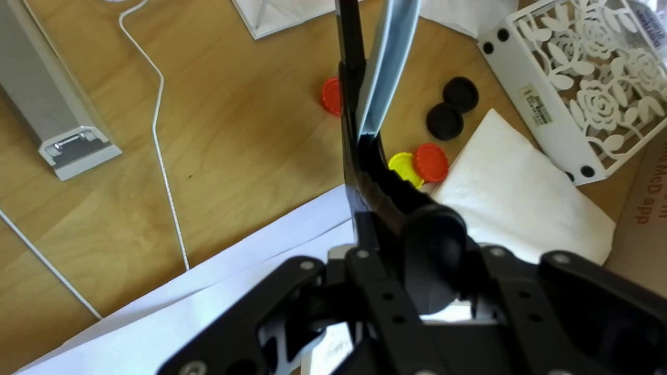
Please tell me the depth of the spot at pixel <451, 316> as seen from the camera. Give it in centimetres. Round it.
26 cm
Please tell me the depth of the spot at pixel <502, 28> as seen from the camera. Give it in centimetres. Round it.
31 cm
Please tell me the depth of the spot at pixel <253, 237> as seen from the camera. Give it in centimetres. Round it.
25 cm
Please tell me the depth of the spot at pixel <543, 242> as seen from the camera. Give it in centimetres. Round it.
31 cm
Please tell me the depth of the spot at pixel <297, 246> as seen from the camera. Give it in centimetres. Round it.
26 cm
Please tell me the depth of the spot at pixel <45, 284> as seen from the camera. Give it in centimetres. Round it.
22 cm
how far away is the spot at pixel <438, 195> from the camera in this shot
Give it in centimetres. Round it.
29 cm
